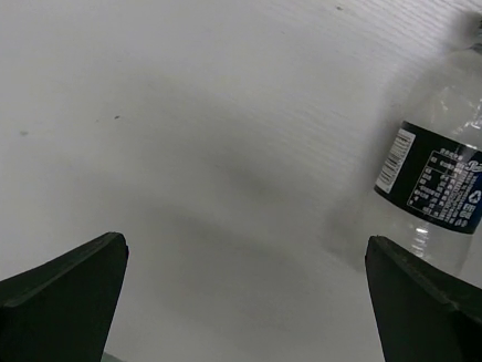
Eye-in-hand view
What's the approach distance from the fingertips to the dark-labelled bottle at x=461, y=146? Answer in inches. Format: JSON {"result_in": 2.7}
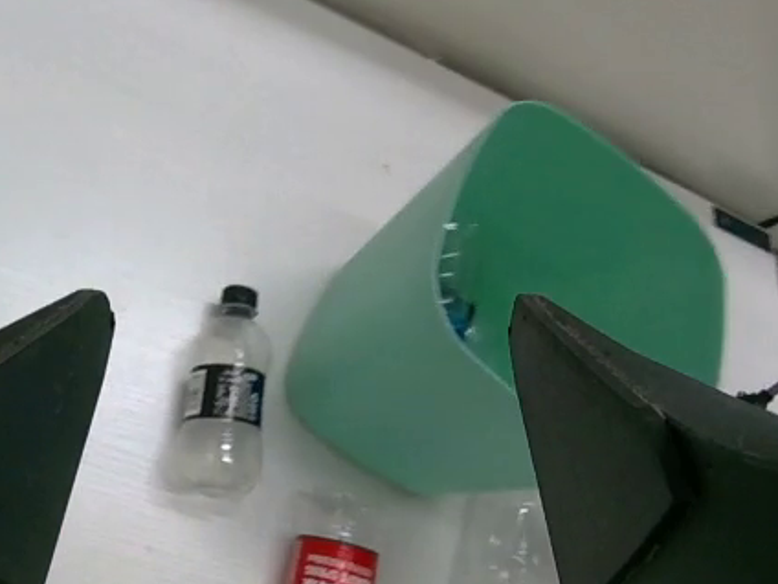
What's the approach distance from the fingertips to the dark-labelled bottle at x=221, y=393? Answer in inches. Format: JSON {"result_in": 6.0}
